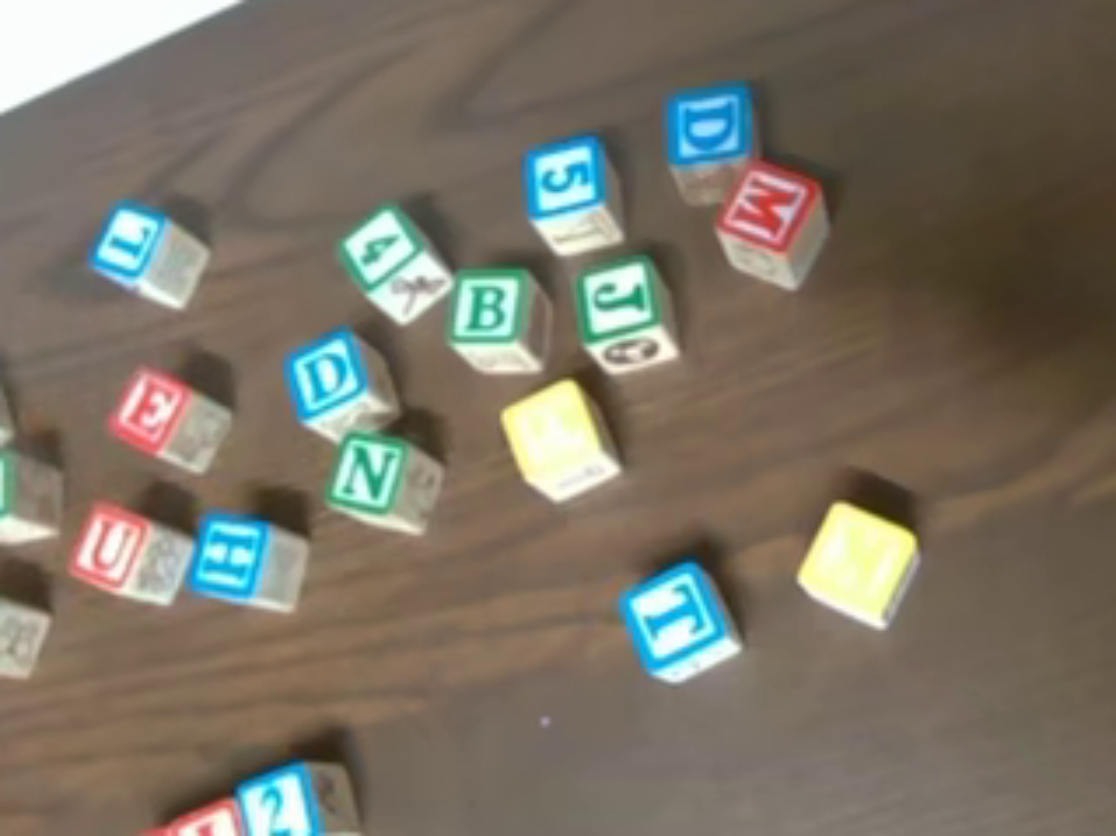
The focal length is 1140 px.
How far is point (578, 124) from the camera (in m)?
0.468
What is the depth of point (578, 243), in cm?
44.5
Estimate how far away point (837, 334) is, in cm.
42.2
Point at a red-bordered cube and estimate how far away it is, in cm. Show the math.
Location: (771, 225)
Edge pixels: (749, 273), (797, 176)
Size in the image = sqrt((797 - 749)^2 + (273 - 176)^2) = 108 px
Physical size ≈ 3.8 cm
Distance = focal length * physical size / size in the image = 1140 * 3.8 / 108 = 40.1 cm
